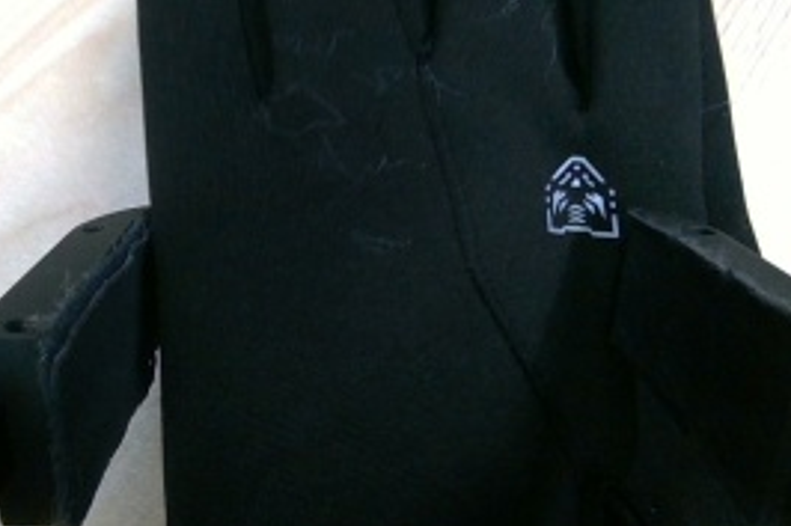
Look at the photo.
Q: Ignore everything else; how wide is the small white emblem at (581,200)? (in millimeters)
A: About 11 mm.
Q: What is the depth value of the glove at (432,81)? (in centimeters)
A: About 10.2 cm.
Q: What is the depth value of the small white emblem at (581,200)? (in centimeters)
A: About 9.8 cm.
